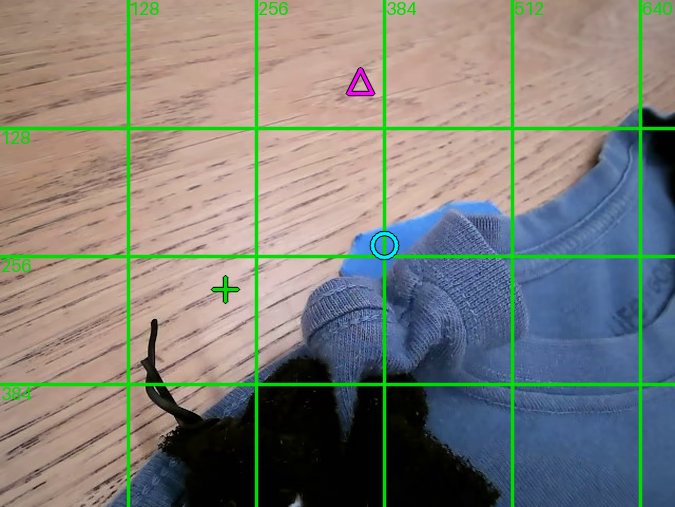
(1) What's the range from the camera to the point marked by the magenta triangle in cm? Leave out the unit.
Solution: 17
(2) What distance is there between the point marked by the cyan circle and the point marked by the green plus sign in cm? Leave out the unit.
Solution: 5
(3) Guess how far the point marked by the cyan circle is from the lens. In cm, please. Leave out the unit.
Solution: 12
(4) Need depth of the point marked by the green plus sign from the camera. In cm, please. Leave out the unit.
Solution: 11
